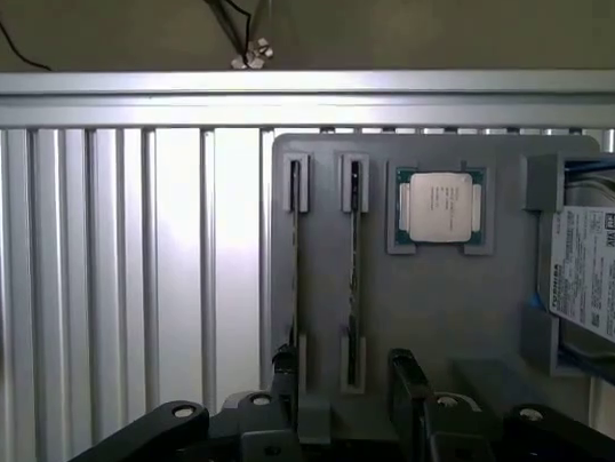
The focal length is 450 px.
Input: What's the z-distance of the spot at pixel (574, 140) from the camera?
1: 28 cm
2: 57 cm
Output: 1
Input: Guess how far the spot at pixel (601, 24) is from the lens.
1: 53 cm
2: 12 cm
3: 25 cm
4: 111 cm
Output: 4
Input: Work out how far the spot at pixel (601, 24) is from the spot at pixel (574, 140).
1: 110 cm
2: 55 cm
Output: 1
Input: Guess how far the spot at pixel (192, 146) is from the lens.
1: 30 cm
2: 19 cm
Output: 1
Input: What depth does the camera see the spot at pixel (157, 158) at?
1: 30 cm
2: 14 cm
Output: 1
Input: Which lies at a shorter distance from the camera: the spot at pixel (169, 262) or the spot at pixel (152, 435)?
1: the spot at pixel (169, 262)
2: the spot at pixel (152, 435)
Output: 2
